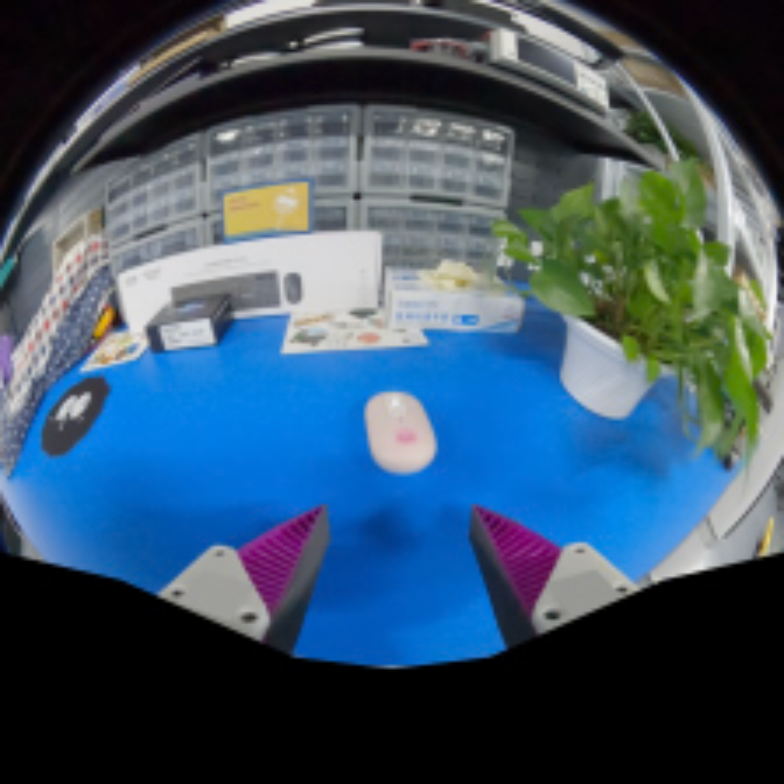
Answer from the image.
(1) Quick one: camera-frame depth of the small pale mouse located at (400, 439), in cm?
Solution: 25.3
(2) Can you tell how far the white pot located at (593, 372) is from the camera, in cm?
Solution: 31.4
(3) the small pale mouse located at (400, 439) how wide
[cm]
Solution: 5.6
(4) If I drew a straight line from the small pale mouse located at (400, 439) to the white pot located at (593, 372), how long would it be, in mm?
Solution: 252
